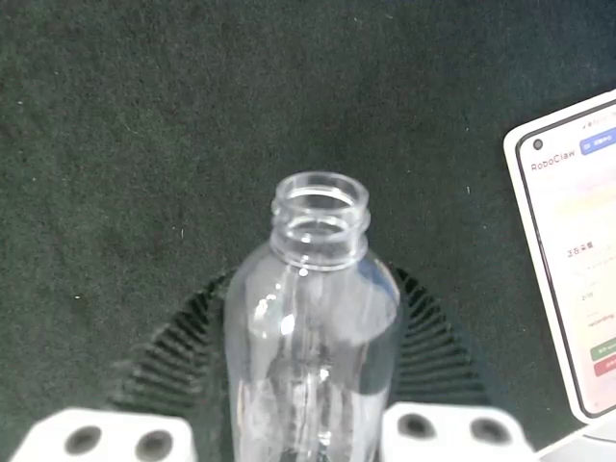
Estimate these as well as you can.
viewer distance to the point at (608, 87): 7.8 inches.
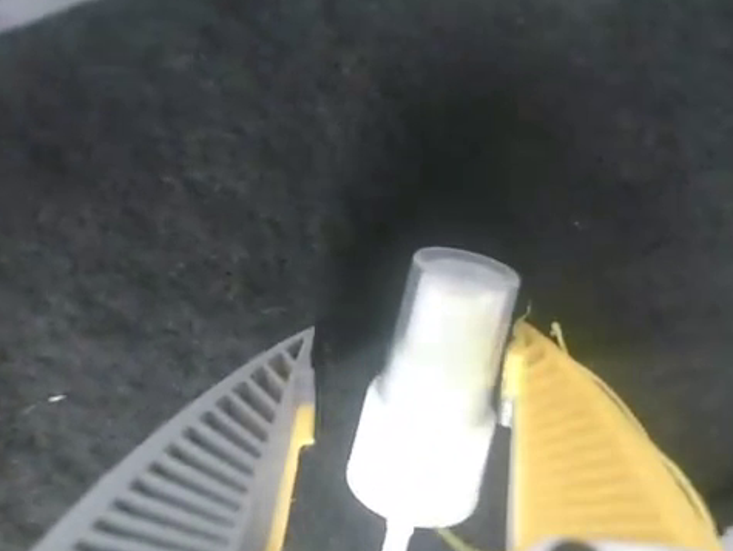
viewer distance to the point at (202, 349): 5.5 inches.
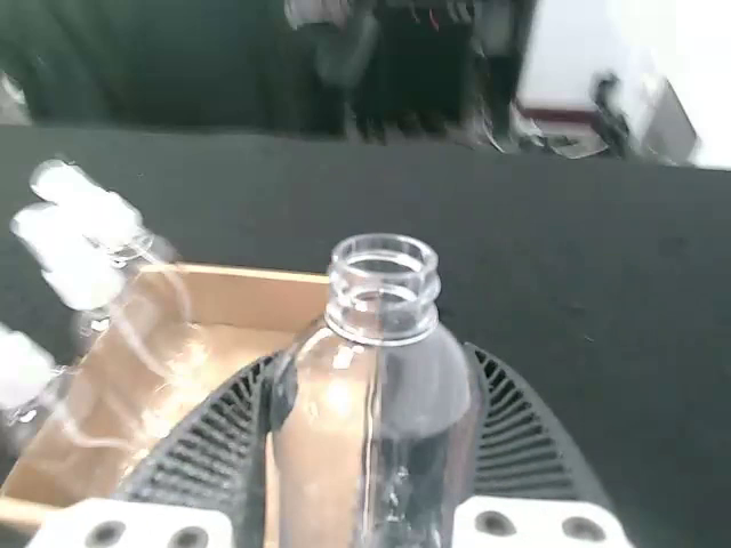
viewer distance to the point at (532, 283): 13.2 inches.
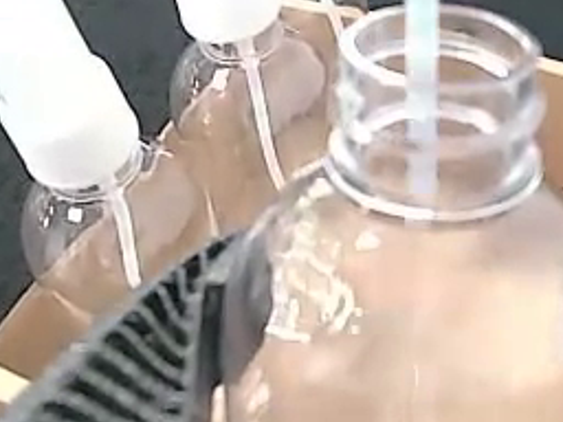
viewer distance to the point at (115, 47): 13.9 inches.
